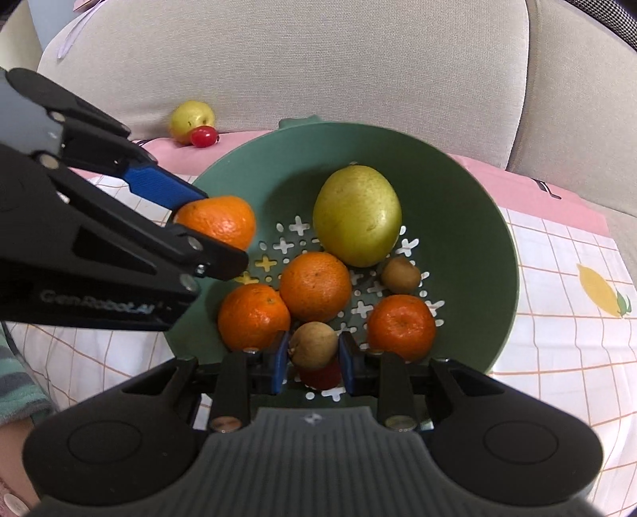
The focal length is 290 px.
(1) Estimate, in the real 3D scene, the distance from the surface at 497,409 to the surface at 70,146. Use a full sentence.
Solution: Measured in 3D, the distance from the surface at 497,409 to the surface at 70,146 is 0.166 meters.
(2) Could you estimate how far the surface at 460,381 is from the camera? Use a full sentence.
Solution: The camera's distance to the surface at 460,381 comes out to 0.077 meters.
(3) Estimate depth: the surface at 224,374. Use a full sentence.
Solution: The estimated depth of the surface at 224,374 from the camera is 0.080 meters.
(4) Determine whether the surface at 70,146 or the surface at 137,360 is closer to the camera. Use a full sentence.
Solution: Between the surface at 70,146 and the surface at 137,360, the one closer to the camera is the surface at 70,146.
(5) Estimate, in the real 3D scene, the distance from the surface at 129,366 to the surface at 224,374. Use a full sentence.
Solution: The segment joining the surface at 129,366 and the surface at 224,374 has a length of 0.170 meters.
